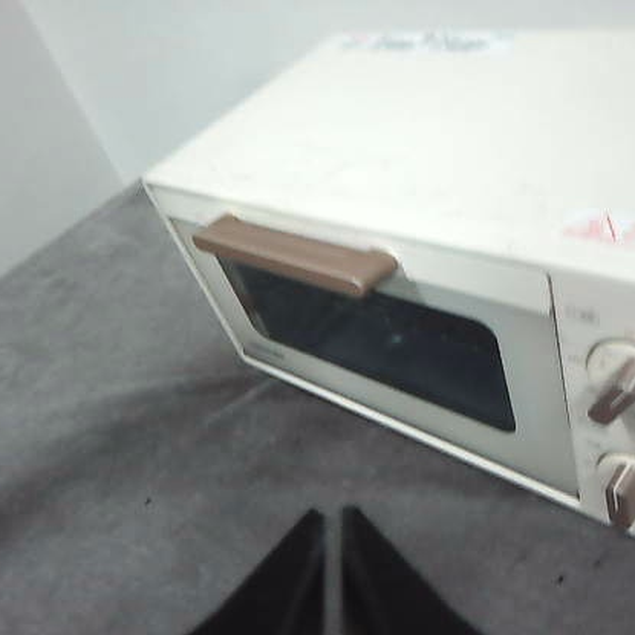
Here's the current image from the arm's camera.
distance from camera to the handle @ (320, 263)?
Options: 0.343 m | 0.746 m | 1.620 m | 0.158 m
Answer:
0.343 m
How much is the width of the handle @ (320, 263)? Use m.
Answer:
0.023 m
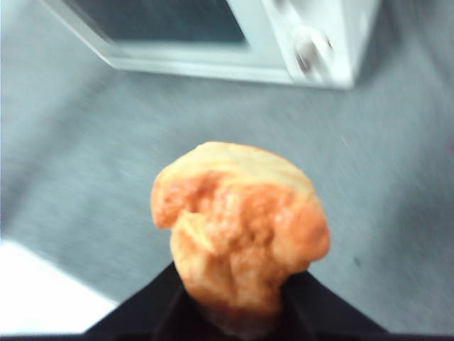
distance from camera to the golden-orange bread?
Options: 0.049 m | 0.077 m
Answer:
0.077 m
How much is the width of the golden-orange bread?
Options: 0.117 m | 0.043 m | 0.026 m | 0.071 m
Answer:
0.043 m
